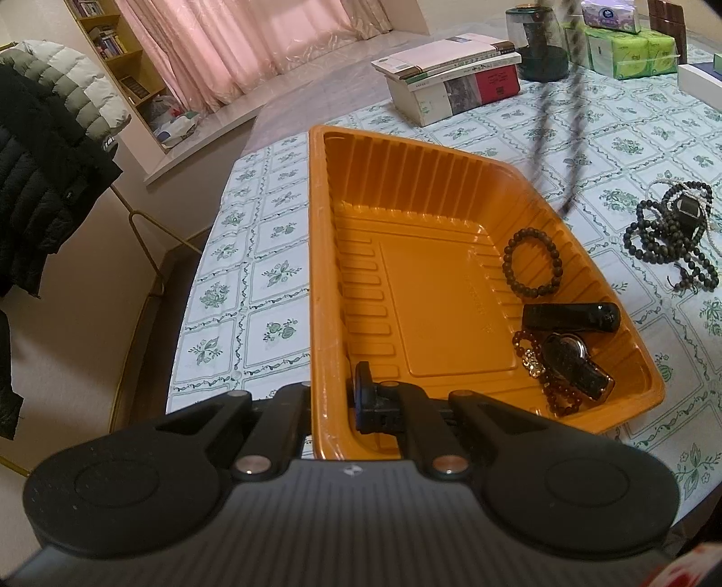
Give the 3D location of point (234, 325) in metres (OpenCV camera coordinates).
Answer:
(-0.134, 0.046, 0.366)

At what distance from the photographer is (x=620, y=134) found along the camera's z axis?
1.078ft

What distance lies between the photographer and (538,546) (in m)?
0.034

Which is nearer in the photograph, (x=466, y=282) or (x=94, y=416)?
(x=466, y=282)

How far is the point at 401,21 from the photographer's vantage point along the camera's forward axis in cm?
133.9

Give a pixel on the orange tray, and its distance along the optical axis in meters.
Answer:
(406, 190), 0.298 meters

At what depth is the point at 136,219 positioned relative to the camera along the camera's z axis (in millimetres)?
1335

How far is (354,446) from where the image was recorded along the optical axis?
9.7 cm

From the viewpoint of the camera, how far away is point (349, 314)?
0.216 meters

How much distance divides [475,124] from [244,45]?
1.831 metres

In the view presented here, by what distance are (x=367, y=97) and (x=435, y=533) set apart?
0.859m

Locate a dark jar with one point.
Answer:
(539, 50)

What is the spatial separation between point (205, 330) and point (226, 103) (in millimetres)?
1925

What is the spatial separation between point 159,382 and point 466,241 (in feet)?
4.212

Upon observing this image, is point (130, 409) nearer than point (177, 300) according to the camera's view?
Yes

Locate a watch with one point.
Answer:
[687,208]

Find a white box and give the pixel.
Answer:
[700,86]

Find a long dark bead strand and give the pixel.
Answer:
(576, 120)

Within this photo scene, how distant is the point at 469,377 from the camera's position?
0.663ft

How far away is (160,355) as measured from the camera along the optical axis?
1.237 metres

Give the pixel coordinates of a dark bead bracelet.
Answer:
(534, 263)

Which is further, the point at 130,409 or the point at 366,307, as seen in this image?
the point at 130,409

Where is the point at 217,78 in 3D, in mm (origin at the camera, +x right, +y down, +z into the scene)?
(-830, -1273, 1662)
